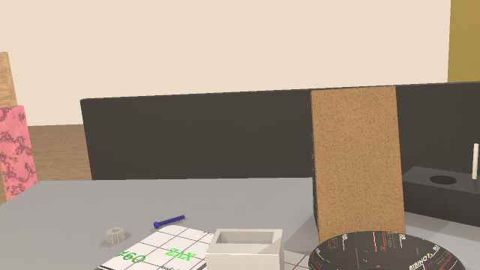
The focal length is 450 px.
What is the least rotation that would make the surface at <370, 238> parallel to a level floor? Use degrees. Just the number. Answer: 55
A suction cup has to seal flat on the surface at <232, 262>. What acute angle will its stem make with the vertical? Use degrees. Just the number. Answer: 90
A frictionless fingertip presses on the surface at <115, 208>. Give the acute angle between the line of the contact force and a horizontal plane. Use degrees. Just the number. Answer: 90
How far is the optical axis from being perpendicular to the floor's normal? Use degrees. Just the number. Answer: 14
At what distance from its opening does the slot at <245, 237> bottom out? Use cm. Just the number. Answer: 1.1
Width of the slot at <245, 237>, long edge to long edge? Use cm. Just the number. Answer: 2.7
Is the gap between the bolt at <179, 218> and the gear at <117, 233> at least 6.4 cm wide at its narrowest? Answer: No.
